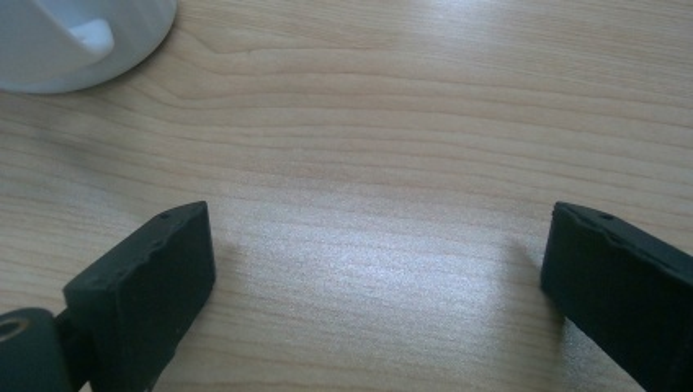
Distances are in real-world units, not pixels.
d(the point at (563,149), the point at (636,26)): 0.08 metres
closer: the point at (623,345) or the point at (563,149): the point at (623,345)
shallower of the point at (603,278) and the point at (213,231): the point at (603,278)
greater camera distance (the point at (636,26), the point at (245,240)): the point at (636,26)
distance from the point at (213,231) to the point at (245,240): 0.01 metres
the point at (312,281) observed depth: 0.10 metres
